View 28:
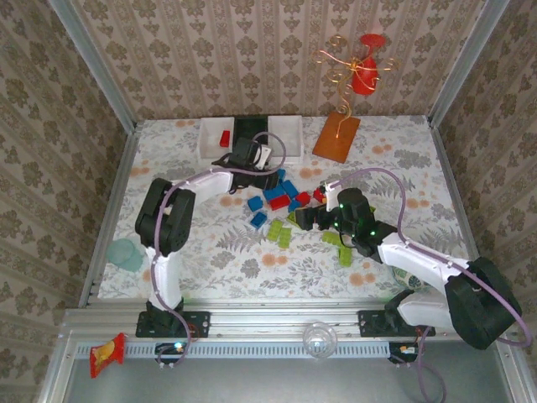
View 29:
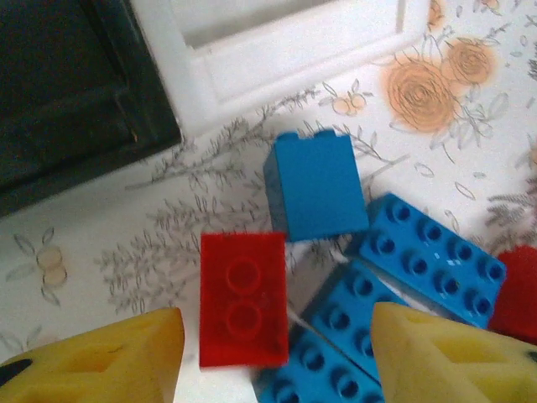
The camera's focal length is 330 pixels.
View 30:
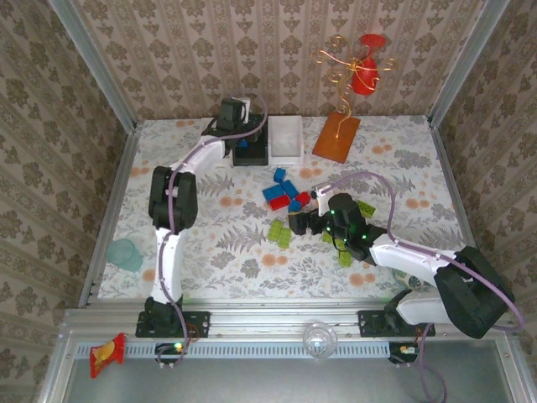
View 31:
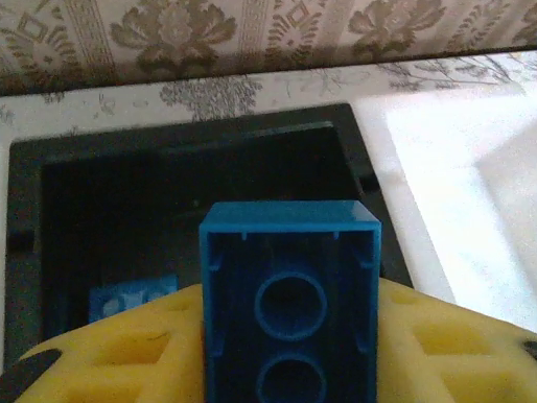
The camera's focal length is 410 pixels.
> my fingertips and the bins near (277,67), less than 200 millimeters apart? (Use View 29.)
yep
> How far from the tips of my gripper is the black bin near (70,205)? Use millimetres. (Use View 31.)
About 92 millimeters from the black bin near (70,205).
